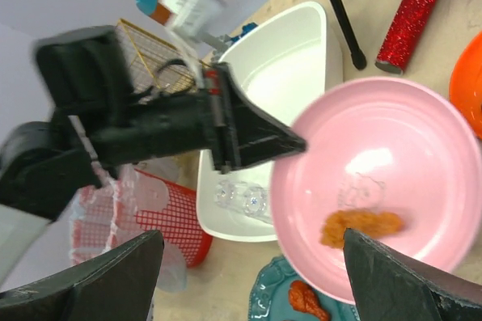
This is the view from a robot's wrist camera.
left/right distance from the fingertips to the chicken near column 304, row 301
Answer: About 0.071 m to the right.
does the tool need to go right to center on the orange plate near column 471, row 80
Answer: yes
From fingertips to the pink plate near column 391, row 147, what's the distance?
Answer: About 0.189 m straight-line.
